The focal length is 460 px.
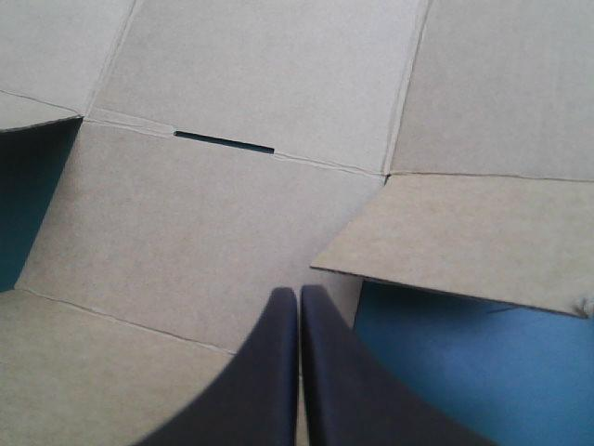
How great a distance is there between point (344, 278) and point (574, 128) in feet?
0.404

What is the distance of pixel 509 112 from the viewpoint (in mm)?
216

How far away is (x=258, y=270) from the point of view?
0.214 metres

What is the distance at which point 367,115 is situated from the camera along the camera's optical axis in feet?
0.750

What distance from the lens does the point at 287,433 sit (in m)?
0.060

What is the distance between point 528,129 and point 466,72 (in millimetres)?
41

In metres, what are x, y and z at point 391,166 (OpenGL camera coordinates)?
(0.047, 0.016, -0.219)

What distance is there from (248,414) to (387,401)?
0.020 m

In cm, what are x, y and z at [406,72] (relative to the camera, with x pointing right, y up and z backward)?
(5.7, 6.4, -23.2)

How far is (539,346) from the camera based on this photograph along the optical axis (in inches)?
7.29

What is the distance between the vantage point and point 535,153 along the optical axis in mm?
208

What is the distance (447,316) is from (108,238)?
0.166m

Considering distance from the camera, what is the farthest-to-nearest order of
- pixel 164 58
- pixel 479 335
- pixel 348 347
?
pixel 164 58 → pixel 479 335 → pixel 348 347

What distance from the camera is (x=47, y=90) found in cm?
26.9

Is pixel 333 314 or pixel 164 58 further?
pixel 164 58

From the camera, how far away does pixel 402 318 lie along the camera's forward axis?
19.8 centimetres

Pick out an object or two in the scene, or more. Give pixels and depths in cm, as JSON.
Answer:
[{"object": "teal-green cover", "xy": [464, 373], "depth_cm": 18.7}, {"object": "narrow dark slit", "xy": [224, 141], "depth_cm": 24.0}]

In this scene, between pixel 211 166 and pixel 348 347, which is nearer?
pixel 348 347
